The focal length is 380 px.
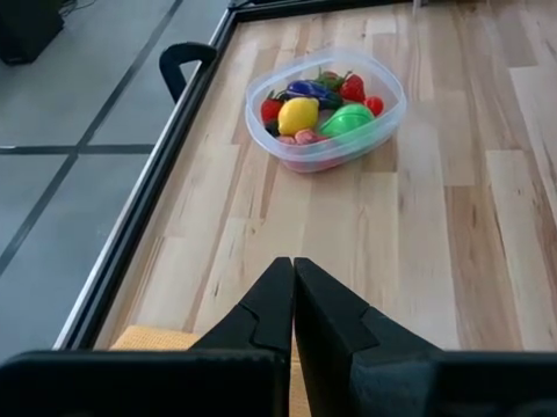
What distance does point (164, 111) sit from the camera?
2.13 meters

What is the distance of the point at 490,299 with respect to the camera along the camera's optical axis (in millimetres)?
311

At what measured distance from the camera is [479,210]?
14.30 inches

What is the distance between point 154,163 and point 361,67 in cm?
29.3

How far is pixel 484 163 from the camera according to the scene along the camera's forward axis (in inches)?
15.62

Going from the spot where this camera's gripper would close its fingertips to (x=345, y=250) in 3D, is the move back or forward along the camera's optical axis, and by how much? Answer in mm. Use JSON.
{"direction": "forward", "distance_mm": 253}

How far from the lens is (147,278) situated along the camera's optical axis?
15.16 inches

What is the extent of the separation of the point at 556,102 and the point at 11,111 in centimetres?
303.2

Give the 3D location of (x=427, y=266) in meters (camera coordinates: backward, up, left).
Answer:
(-0.338, -0.052, -0.132)

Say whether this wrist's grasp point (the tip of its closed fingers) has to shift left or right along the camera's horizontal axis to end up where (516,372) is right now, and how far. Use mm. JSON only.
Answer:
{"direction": "right", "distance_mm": 17}

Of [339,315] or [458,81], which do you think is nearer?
[339,315]

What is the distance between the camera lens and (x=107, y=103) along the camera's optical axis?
2314 mm

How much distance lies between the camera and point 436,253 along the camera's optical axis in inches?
13.55

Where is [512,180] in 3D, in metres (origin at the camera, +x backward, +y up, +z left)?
(-0.378, 0.028, -0.231)

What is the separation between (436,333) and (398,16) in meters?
0.52

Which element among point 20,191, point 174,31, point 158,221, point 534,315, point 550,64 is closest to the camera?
point 534,315

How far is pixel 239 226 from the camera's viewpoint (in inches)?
15.92

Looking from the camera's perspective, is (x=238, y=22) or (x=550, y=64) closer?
(x=550, y=64)

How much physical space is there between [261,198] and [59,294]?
1.37 meters

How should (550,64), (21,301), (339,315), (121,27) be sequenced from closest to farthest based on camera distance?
(339,315), (550,64), (21,301), (121,27)

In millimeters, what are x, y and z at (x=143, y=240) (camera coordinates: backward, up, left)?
(-418, -36, 153)

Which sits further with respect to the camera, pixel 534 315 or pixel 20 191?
pixel 20 191

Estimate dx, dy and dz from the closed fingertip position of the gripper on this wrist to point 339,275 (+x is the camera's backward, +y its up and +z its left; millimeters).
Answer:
(-239, -41, -50)

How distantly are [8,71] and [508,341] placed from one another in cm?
374.9

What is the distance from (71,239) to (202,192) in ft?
4.77

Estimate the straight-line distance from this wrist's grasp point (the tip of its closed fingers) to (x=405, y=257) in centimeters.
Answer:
26.3

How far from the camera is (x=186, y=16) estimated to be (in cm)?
291.5
